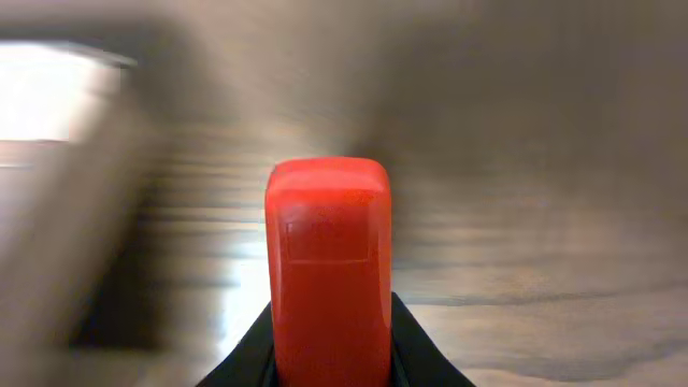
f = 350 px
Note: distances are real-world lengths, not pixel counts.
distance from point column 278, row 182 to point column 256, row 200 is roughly 10 cm
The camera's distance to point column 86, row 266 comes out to 17 cm.
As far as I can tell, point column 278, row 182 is 6 cm from the camera.
